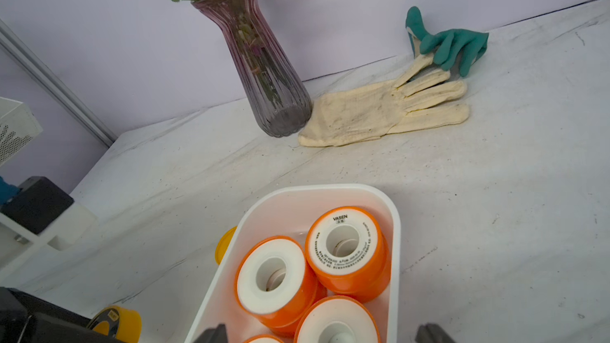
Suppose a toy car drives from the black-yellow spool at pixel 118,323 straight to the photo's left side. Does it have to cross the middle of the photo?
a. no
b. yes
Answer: a.
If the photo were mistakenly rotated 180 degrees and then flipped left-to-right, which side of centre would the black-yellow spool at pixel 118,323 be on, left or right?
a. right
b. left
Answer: b.
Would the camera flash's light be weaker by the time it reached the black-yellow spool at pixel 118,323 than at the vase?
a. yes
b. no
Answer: b.
